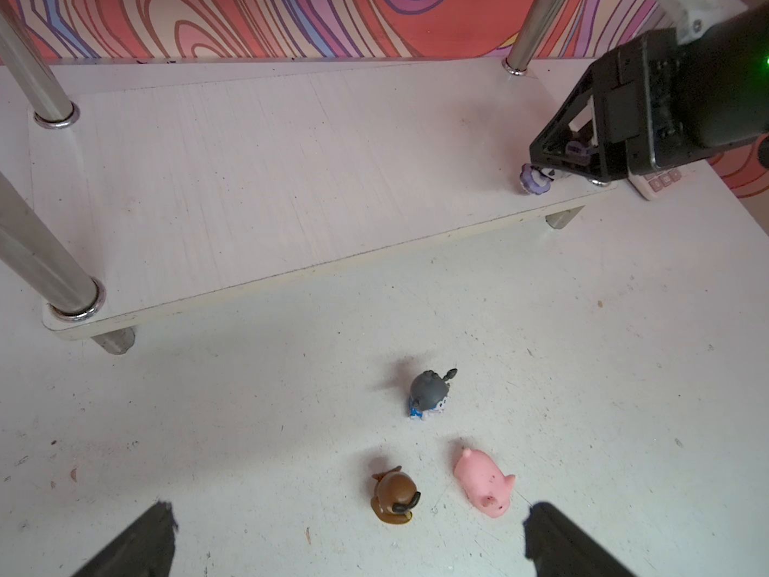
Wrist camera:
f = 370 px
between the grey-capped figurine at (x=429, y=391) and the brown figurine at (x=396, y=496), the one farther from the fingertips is the grey-capped figurine.
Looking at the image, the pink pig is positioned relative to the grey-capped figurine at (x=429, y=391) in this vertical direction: down.
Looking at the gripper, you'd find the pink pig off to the right in this shot.
